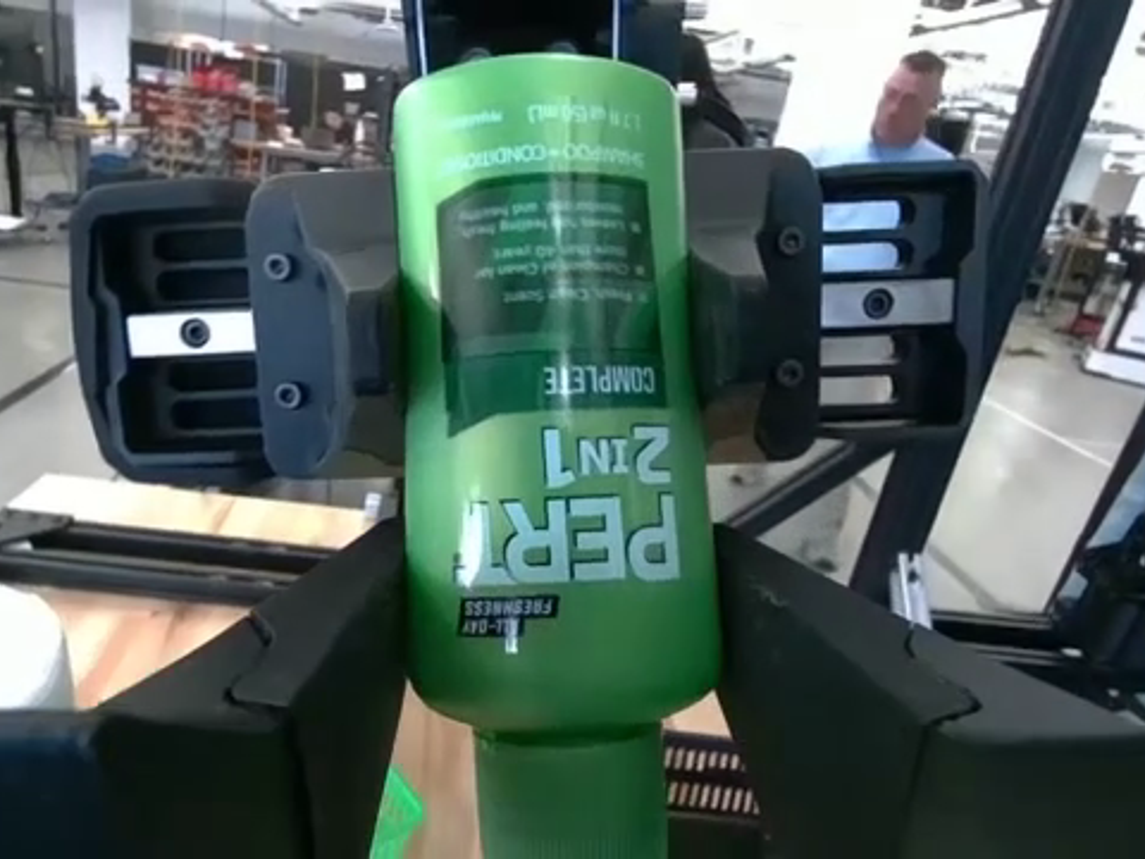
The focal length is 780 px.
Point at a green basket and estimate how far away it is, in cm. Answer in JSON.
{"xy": [401, 802], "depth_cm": 40.8}
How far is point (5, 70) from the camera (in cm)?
474.8
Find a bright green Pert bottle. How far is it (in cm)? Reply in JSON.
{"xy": [561, 588], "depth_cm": 8.8}
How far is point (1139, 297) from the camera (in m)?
4.396
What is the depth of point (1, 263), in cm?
512.0
